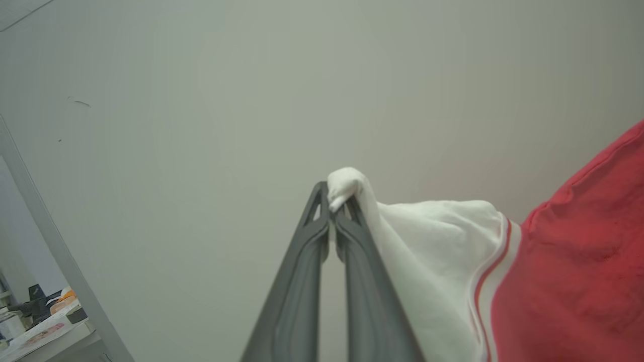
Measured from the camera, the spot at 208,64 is 360 millimetres away.
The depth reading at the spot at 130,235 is 368 millimetres.
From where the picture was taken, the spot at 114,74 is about 353 millimetres away.
